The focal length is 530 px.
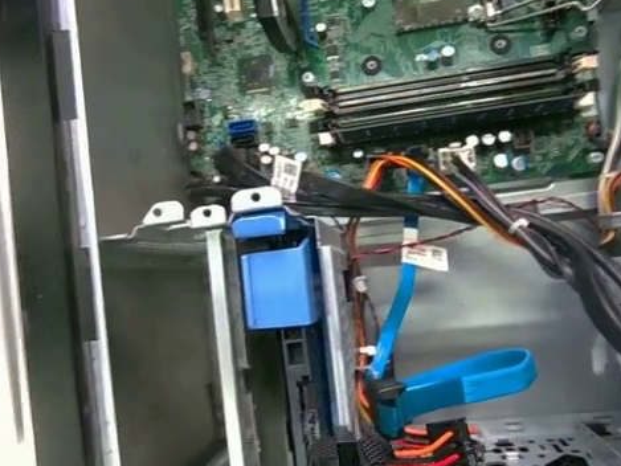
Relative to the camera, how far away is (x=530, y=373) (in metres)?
0.179

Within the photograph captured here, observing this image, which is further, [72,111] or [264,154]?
[264,154]

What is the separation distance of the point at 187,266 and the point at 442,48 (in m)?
0.198

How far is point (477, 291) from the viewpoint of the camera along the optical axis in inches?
12.64

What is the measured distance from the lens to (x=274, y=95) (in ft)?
1.085

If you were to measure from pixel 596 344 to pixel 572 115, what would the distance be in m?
0.132

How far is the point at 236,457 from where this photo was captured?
0.592 ft

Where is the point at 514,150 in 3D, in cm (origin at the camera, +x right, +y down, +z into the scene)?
(11.7, -4.7, 30.2)

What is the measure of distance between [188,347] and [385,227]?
5.21 inches

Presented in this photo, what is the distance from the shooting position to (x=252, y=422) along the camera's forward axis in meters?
0.182

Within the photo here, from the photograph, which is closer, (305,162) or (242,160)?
(242,160)

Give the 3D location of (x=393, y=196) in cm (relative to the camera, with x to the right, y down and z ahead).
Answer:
(4.0, -1.7, 25.5)

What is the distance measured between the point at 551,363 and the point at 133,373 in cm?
23.8

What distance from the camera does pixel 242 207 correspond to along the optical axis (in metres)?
0.181

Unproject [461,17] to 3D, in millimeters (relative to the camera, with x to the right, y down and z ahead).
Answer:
(88, -126, 312)

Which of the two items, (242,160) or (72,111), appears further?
(242,160)

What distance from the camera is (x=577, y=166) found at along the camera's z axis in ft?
0.984

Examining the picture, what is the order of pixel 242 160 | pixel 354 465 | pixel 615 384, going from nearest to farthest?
1. pixel 354 465
2. pixel 242 160
3. pixel 615 384

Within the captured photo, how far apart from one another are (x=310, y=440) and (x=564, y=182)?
8.69 inches

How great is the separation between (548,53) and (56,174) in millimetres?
270

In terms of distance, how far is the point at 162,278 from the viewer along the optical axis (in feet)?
0.921

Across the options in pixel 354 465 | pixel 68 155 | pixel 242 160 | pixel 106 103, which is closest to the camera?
pixel 354 465

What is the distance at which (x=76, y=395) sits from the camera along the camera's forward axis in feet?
0.562
